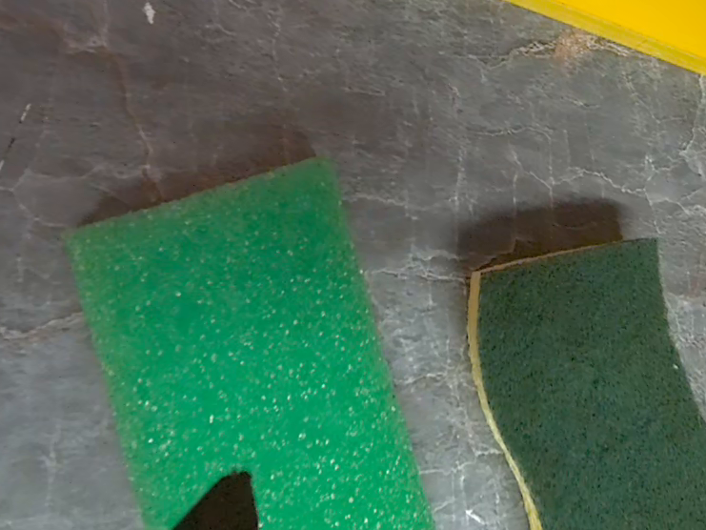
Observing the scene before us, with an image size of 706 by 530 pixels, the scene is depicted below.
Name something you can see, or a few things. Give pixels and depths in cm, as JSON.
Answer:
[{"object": "bright green sponge", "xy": [254, 394], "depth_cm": 18.6}, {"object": "wavy dark green sponge", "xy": [600, 442], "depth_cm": 19.9}]

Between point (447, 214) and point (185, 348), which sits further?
point (447, 214)

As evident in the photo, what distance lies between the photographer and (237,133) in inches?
8.00

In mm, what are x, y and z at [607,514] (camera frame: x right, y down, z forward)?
(79, 70, 200)

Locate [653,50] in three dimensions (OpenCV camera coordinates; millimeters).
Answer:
(116, -77, 225)

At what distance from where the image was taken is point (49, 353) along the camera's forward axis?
197 millimetres

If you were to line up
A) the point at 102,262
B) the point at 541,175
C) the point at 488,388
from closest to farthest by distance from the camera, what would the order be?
the point at 102,262 → the point at 488,388 → the point at 541,175

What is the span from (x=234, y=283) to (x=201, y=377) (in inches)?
0.89

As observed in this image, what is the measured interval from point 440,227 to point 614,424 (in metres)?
0.080

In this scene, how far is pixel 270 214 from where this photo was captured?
0.185 metres

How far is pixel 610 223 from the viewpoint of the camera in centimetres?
22.7

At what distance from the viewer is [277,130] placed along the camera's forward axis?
0.673 feet

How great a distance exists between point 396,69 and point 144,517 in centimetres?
13.4

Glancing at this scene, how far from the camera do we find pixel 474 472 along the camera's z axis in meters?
0.219

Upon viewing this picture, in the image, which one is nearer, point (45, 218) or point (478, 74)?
point (45, 218)

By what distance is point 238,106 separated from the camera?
0.665ft

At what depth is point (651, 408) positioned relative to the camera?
0.665ft

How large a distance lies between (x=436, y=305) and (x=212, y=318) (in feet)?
0.231
